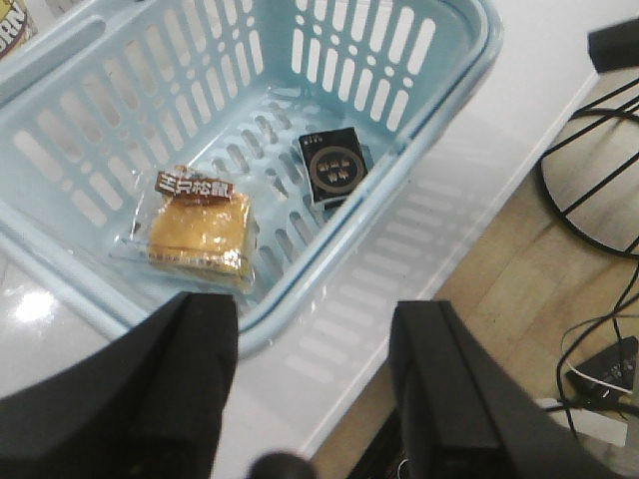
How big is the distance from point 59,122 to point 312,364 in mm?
260

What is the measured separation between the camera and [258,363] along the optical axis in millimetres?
403

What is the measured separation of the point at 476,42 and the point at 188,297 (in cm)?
26.6

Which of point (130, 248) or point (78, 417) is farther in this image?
point (130, 248)

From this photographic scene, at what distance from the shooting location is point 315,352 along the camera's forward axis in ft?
1.338

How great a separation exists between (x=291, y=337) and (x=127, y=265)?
145mm

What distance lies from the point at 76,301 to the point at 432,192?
33.9cm

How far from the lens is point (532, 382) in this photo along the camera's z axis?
1172mm

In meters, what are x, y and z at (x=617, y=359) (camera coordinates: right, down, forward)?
(0.710, 0.341, 1.180)

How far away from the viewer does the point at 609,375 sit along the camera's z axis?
1.162 metres

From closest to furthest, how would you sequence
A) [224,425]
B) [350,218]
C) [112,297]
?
[112,297] < [350,218] < [224,425]

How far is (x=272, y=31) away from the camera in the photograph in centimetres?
45.9

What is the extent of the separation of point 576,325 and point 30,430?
1370 millimetres

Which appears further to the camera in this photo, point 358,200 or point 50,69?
point 50,69

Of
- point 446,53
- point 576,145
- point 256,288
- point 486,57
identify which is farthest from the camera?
point 576,145

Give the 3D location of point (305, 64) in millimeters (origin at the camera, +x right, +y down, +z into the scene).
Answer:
(-15, -149, 476)

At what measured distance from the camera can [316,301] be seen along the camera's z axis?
42.6 cm

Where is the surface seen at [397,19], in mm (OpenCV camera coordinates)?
(59, -150, 373)

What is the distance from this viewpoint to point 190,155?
468mm

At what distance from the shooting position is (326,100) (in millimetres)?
498

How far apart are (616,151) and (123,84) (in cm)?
149.3

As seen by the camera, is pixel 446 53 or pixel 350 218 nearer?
pixel 350 218

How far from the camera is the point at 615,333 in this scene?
4.000 ft
